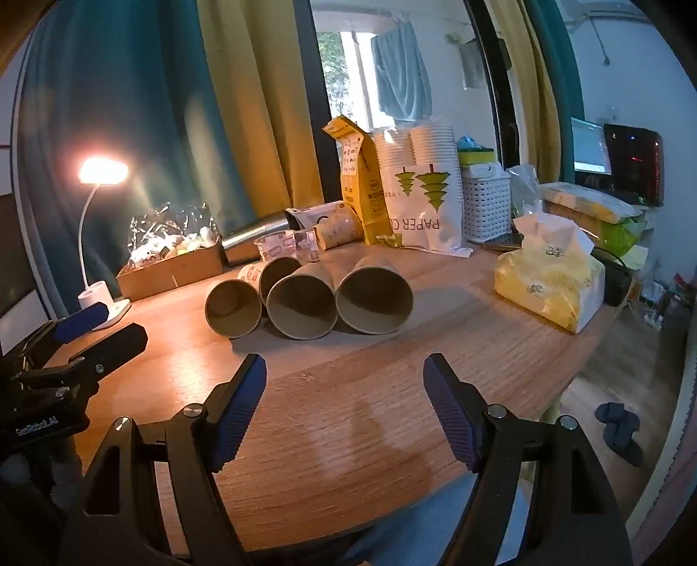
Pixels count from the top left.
Tell me if the spot at pixel <537, 324> is beyond 49 cm from the camera. Return a boolean.
Answer:
False
What's the z-distance of the spot at pixel <438, 266> from the camera?
Answer:
Roughly 37.7 cm.
i need the depth for the spot at pixel <383, 415>
Answer:
Roughly 17.7 cm.
How far is the spot at pixel <478, 74> from where the picture was taken?
Answer:
Roughly 128.5 cm.
Depth to the spot at pixel <556, 308>, please.
Answer:
Roughly 20.4 cm.
In terms of distance to the camera, which is greater: the spot at pixel <326, 152> or the spot at pixel <313, 383>?
Answer:
The spot at pixel <326, 152>.
